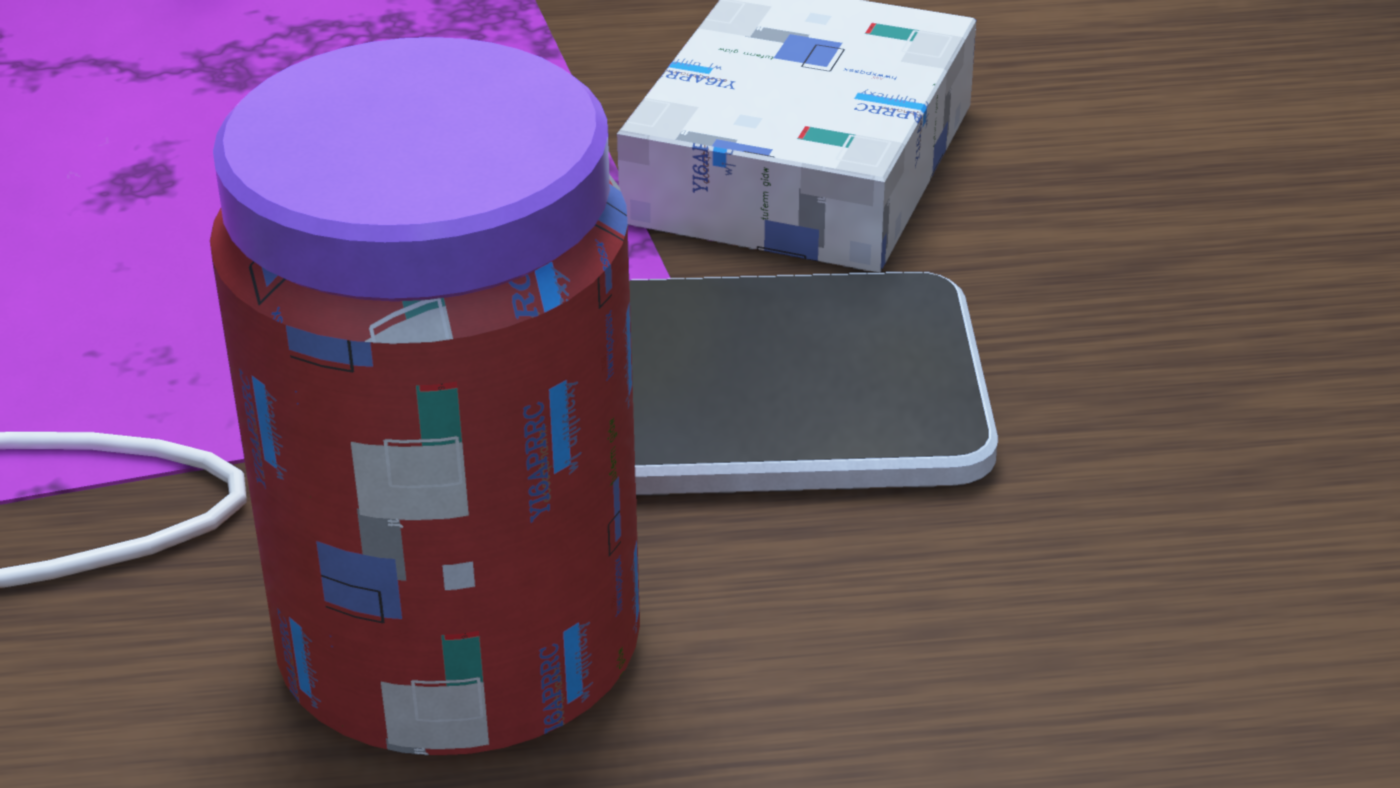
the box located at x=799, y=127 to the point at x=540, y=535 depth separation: 16.7 cm
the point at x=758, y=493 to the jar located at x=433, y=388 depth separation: 12.4 cm
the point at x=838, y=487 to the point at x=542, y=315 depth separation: 12.0 cm
